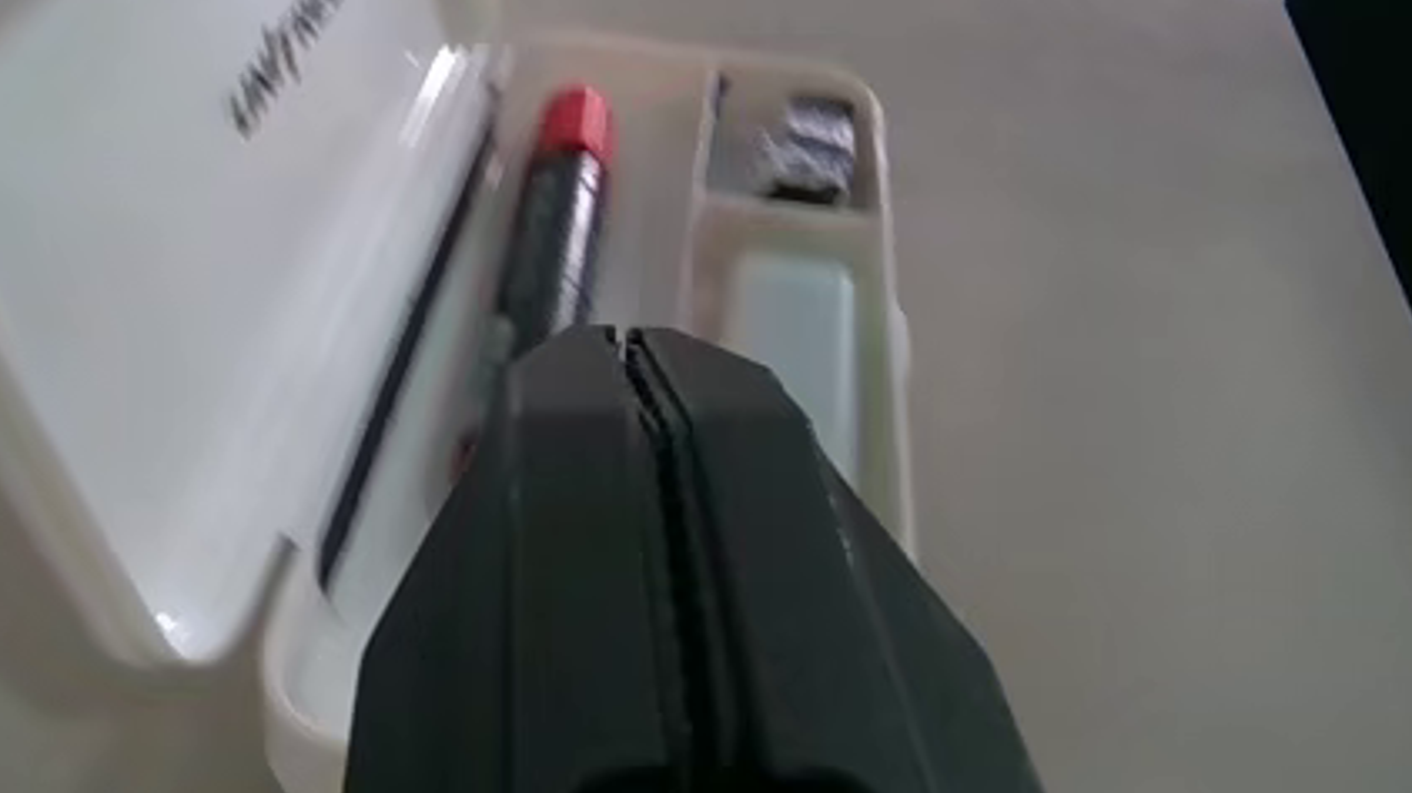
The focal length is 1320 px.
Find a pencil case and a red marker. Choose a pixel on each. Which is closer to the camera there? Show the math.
Pencil case: pixel (182, 122), depth: about 17.7 cm
Red marker: pixel (550, 229), depth: about 24.8 cm
Depths: 17.7 < 24.8
Closer: pencil case
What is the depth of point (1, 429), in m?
0.135
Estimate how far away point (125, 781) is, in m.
0.171
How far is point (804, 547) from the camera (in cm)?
6.7
